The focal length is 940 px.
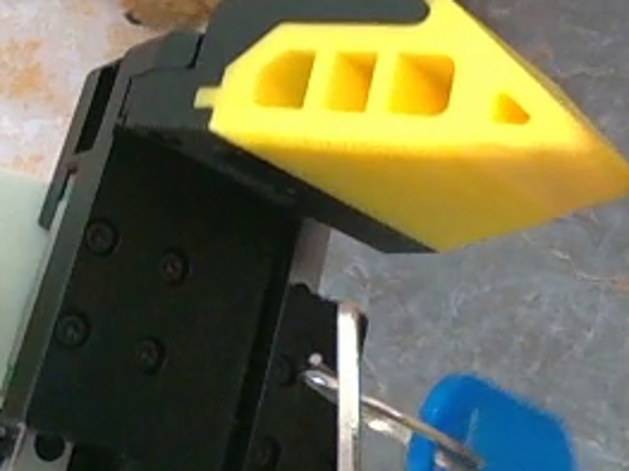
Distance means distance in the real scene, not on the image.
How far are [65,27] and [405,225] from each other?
58.1cm

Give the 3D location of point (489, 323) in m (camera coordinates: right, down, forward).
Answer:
(0.099, 0.049, 0.526)

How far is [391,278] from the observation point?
23.13 inches

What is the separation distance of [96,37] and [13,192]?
567 millimetres

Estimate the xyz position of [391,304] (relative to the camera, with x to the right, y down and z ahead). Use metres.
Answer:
(0.048, 0.042, 0.578)

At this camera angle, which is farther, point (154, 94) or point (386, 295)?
point (386, 295)

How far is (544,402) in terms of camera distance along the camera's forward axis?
482 millimetres

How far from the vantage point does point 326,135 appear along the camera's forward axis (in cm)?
14.2

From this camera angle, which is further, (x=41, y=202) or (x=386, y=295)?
(x=386, y=295)

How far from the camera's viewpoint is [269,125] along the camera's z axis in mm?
147

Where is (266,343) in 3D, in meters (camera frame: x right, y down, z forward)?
(-0.009, 0.020, 0.178)

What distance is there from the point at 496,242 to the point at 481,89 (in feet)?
1.40

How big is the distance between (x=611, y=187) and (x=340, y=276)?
1.591ft

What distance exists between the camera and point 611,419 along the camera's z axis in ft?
1.49

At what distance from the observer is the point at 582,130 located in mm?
123

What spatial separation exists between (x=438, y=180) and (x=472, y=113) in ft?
0.06

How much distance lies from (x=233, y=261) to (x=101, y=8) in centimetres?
57.3

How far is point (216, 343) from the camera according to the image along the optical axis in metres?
0.17

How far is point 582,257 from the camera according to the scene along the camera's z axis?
506 mm

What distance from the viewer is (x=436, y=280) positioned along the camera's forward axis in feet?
1.85
